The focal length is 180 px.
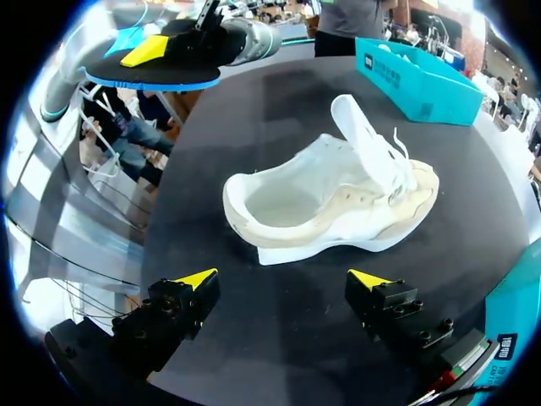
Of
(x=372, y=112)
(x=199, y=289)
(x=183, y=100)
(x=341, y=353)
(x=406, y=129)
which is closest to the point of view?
(x=199, y=289)

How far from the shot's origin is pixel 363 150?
0.336ft

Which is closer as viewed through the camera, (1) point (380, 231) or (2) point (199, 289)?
(2) point (199, 289)

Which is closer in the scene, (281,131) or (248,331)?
(248,331)

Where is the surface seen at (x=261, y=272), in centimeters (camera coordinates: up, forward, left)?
(-8.8, 23.1, 2.9)

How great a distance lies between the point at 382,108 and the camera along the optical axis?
0.343 metres

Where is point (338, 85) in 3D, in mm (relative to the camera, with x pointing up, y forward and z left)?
(367, 424, -168)

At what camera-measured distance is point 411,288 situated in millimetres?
63

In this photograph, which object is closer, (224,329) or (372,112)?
(224,329)

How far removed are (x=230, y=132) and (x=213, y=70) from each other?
12.59 inches

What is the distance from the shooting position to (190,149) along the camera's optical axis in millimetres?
408

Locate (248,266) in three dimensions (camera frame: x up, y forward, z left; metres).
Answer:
(-0.083, 0.239, 0.049)

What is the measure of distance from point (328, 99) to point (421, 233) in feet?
1.260

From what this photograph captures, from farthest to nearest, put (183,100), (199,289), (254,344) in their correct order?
(183,100), (254,344), (199,289)

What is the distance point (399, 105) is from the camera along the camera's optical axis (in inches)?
12.87

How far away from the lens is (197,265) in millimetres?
254

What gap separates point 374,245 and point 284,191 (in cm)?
13.2

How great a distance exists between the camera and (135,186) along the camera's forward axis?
0.905m

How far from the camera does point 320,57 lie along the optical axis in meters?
0.590

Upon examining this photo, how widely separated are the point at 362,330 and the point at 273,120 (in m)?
0.438

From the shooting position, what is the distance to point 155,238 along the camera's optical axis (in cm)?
29.7

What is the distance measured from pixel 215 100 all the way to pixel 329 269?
2.127ft

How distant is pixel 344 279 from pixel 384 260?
0.200 ft
